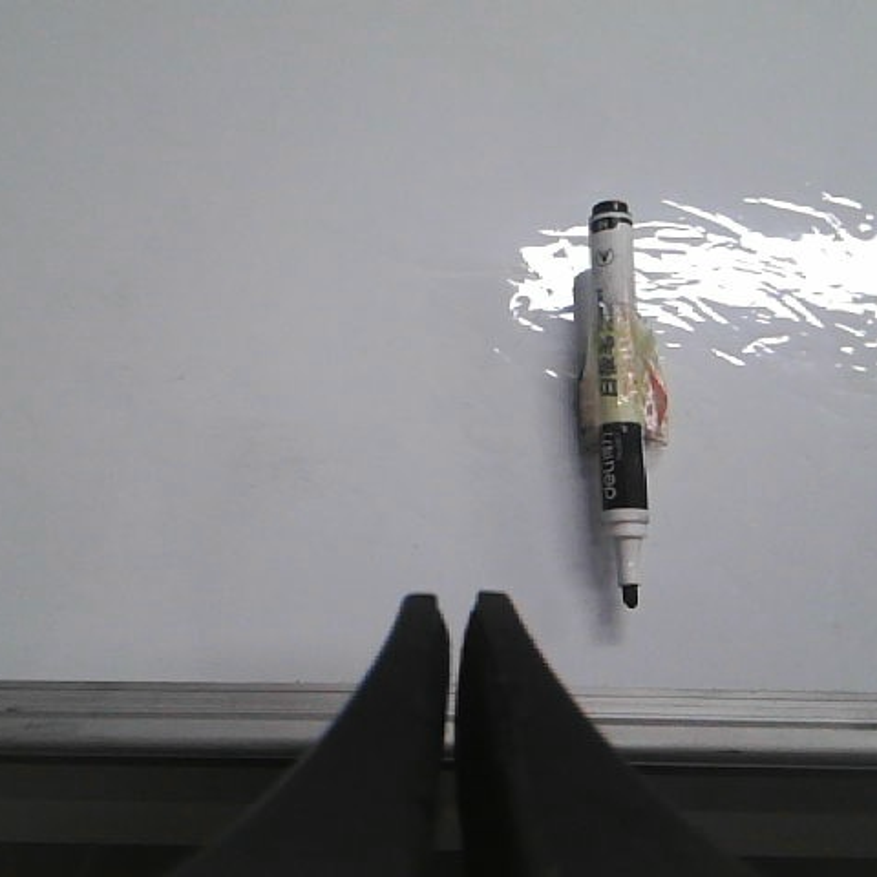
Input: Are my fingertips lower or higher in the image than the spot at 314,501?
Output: lower
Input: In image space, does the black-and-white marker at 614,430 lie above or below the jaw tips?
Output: above
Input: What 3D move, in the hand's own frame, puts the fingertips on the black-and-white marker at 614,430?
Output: right: 5.3 cm, down: 3.6 cm, forward: 16.4 cm
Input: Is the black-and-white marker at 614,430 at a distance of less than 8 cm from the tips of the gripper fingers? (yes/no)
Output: no
